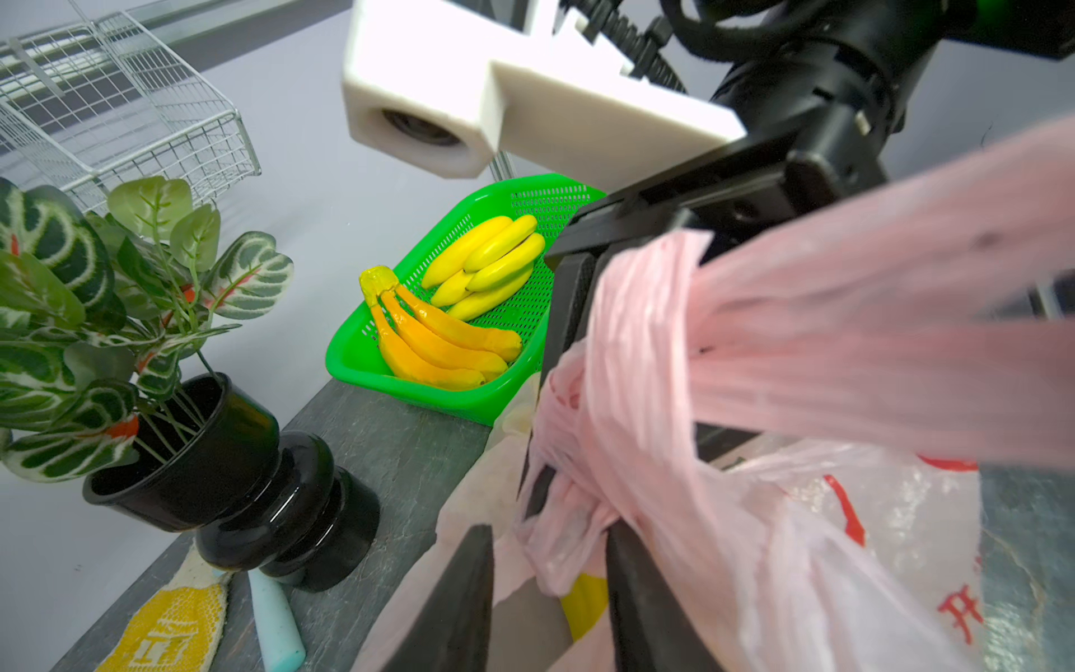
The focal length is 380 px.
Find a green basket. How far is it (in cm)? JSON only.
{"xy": [546, 197], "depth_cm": 56.3}
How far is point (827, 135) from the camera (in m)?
0.069
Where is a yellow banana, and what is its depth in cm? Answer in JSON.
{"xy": [494, 274], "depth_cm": 48.7}
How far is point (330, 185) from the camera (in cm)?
54.7
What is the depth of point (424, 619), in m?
0.063
